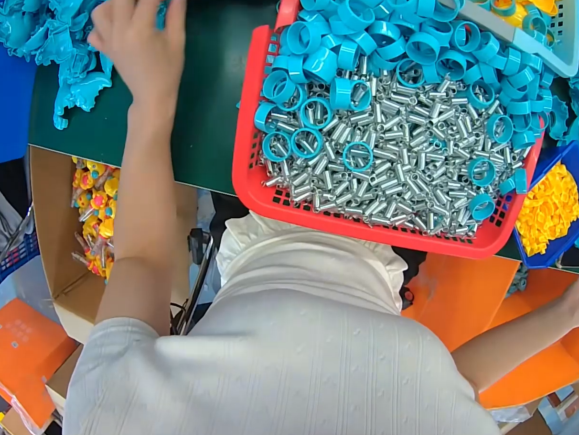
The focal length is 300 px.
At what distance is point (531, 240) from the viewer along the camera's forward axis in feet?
0.927

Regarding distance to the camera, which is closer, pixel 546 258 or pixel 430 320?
pixel 546 258

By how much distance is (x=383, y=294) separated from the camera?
34.0 cm

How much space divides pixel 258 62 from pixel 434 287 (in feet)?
1.940

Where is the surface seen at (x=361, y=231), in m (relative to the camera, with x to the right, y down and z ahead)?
(0.066, 0.013, 0.268)

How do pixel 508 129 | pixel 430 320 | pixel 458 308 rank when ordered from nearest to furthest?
1. pixel 508 129
2. pixel 458 308
3. pixel 430 320

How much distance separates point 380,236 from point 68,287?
1046 mm

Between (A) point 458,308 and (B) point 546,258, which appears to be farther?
(A) point 458,308

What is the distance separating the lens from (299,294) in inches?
8.66

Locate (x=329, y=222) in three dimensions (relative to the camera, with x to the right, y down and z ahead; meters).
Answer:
(0.036, 0.005, 0.267)

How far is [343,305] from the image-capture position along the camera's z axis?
0.222 metres

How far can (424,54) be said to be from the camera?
0.615 ft

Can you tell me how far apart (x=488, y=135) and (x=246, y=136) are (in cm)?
22.0

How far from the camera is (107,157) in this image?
323mm

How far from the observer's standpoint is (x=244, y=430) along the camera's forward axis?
0.134m

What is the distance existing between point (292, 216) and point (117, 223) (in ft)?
0.607

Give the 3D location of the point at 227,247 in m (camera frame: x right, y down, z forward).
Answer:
(-0.093, 0.045, 0.437)

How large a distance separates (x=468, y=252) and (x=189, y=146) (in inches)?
12.66

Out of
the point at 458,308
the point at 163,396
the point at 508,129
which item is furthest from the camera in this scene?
the point at 458,308

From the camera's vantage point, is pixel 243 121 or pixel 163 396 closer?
pixel 163 396

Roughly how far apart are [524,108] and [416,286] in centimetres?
57.1

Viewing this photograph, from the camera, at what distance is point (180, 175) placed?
1.071 feet

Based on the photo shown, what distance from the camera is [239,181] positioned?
25.8 cm
